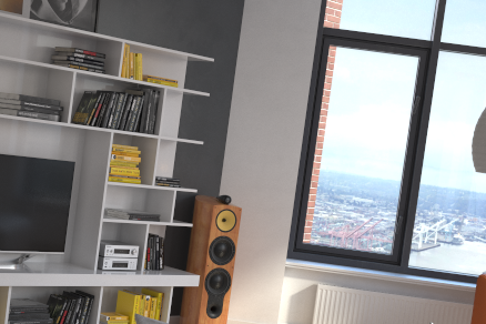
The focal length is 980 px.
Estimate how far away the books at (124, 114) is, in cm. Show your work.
Endpoints: (129, 94), (122, 130)
Physical span ≈ 24.8 cm
Apparent span = √((129 - 122)² + (130 - 94)²) = 37 px
Distance from the camera = focal length · physical span / apparent span = 980 · 24.8 / 37 = 656.9 cm
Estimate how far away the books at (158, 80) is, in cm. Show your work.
Endpoints: (143, 77), (177, 83)
Physical span ≈ 24.7 cm
Apparent span = √((177 - 143)² + (83 - 77)²) = 35 px
Distance from the camera = focal length · physical span / apparent span = 980 · 24.7 / 35 = 691.6 cm
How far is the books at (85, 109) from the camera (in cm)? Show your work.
Endpoints: (93, 91), (78, 124)
Physical span ≈ 24.1 cm
Apparent span = √((93 - 78)² + (124 - 91)²) = 36 px
Distance from the camera = focal length · physical span / apparent span = 980 · 24.1 / 36 = 656.1 cm
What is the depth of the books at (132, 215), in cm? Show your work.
Endpoints: (104, 212), (160, 217)
Physical span ≈ 40.0 cm
Apparent span = √((160 - 104)² + (217 - 212)²) = 56 px
Distance from the camera = focal length · physical span / apparent span = 980 · 40.0 / 56 = 700.0 cm
